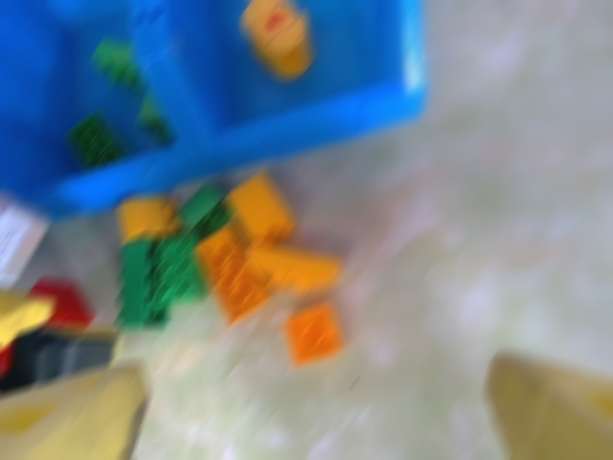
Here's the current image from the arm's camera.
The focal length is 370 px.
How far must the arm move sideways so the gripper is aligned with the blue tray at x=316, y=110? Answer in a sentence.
For the fingers to line up with the blue tray at x=316, y=110, the hand should shift 3 mm right.
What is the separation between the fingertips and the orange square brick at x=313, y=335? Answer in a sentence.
Distance from the claw tips to the orange square brick at x=313, y=335 is estimated at 157 mm.
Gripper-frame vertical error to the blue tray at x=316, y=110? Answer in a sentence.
The gripper's vertical error to the blue tray at x=316, y=110, expressed in its own frame, is 41 mm up.
